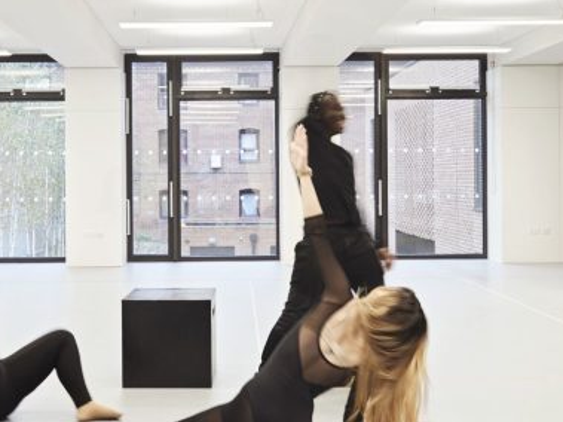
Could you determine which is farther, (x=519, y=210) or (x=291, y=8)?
(x=519, y=210)

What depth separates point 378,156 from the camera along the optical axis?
13.6 meters

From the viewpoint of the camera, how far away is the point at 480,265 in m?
12.7

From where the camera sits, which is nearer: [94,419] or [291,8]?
[94,419]

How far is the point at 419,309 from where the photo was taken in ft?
8.65

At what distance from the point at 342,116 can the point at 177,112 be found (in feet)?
31.1

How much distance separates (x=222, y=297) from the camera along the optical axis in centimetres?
898

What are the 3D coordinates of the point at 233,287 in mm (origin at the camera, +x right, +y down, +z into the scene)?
(-556, 891, 9889)

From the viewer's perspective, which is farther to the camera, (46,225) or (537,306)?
(46,225)

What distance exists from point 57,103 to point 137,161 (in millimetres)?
1580

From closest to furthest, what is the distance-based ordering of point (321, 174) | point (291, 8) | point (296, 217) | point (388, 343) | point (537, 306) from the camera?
point (388, 343)
point (321, 174)
point (537, 306)
point (291, 8)
point (296, 217)

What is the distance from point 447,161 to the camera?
13.9m

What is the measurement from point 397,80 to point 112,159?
15.4ft

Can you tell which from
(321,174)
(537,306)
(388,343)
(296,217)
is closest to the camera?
(388,343)

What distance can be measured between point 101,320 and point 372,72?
7.71 meters

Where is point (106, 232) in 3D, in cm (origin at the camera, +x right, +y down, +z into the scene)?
(-262, 32, 1257)

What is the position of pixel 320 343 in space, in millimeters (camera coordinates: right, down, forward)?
(123, 429, 2757)

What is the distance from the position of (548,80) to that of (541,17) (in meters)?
2.72

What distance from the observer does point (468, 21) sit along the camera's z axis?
9955 mm

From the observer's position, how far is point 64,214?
1332 centimetres

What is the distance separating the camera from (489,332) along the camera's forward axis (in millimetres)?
6830

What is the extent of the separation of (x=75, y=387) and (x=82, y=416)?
15 cm

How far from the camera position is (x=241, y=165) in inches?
532
